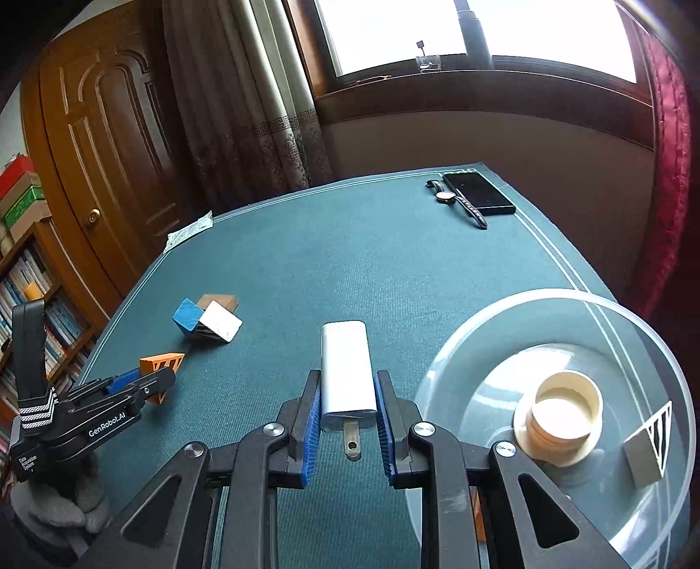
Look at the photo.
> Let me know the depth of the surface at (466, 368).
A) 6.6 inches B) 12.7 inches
A
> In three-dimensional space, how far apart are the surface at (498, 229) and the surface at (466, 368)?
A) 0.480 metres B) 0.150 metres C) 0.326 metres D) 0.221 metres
D
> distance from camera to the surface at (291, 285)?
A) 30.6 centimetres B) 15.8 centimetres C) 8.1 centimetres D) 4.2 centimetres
A
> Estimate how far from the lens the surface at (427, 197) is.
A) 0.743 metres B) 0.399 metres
B
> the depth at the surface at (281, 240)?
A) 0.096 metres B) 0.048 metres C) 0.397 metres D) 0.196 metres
C
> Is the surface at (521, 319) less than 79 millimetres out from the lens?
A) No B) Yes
A
